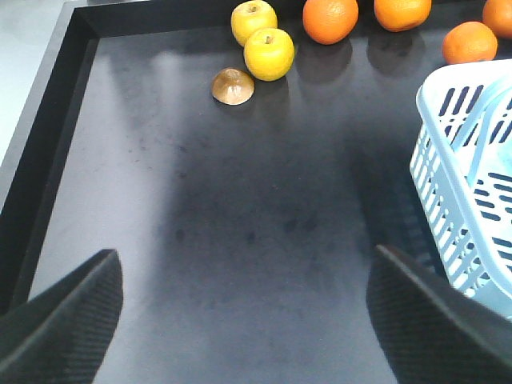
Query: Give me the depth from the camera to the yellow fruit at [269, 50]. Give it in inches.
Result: 23.9
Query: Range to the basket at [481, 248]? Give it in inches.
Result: 12.9
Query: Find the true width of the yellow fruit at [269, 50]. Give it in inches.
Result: 3.0
